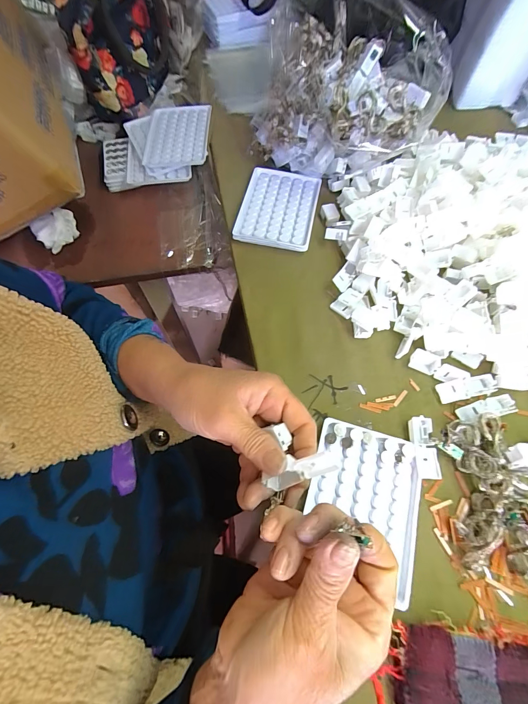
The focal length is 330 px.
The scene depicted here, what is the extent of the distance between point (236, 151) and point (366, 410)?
414 mm

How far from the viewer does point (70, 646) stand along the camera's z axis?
0.596 ft

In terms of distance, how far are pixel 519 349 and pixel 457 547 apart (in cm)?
20.2

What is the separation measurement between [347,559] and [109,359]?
24.4 centimetres

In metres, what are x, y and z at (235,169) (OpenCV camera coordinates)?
(-0.042, -0.263, 0.469)

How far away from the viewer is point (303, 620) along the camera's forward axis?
0.163 metres

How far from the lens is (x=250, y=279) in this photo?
39.2cm

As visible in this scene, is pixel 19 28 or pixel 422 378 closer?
pixel 422 378

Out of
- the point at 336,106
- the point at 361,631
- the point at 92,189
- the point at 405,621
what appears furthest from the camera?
the point at 92,189

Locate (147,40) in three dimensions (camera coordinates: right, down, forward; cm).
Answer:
(-18.7, -49.9, 52.2)

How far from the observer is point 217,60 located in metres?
0.560

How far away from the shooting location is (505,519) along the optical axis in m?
0.270

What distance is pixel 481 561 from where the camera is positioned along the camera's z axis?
25.4 centimetres

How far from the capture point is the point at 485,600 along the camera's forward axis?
0.856ft

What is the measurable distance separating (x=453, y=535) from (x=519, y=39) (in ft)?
2.094

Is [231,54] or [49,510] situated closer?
[49,510]

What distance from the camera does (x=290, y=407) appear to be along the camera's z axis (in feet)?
0.784

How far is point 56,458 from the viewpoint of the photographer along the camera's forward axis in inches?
8.84

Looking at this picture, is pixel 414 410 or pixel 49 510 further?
pixel 414 410

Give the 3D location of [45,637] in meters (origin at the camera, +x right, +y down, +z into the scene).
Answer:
(-0.117, 0.152, 0.174)

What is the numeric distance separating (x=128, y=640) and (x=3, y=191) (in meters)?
0.448

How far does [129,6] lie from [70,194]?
346 mm

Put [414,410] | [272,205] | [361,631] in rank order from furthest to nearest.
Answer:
[272,205] → [414,410] → [361,631]
